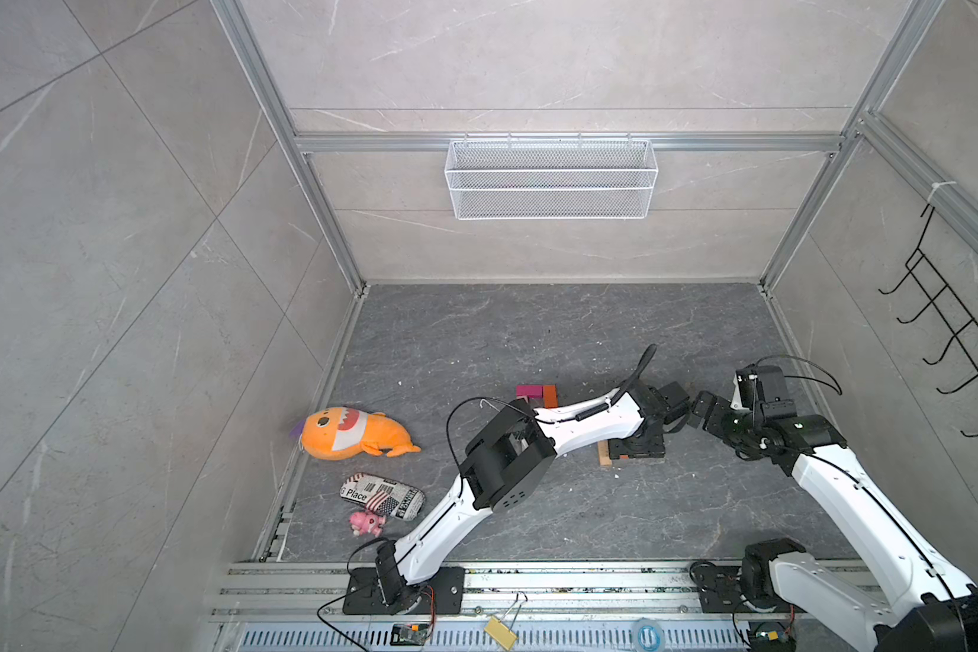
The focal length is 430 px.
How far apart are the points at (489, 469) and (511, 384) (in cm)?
46.5
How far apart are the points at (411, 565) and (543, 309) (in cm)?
69.7
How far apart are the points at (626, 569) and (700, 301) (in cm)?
71.4
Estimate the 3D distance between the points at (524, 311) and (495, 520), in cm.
53.4
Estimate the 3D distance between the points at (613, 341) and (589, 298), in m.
0.161
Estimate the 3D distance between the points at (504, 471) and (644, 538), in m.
0.409
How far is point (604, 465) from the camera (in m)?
0.887
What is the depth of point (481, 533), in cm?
81.4
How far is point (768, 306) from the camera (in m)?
1.211
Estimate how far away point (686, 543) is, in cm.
80.3
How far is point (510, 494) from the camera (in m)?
0.539
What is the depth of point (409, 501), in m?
0.823
